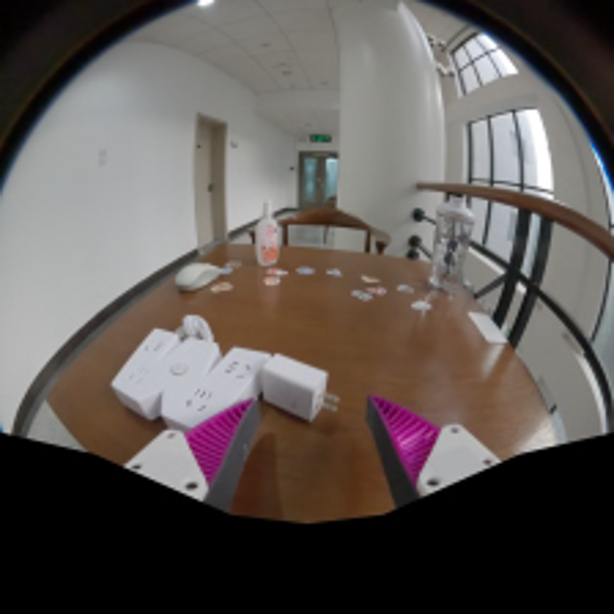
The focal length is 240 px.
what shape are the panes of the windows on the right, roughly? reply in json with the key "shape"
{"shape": "rectangular"}
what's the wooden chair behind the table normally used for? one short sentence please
it's used for sitting on.
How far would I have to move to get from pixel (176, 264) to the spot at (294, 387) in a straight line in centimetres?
296.1 centimetres.
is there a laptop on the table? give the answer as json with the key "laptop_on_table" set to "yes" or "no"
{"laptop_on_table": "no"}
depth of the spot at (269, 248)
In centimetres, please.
55.3 centimetres.
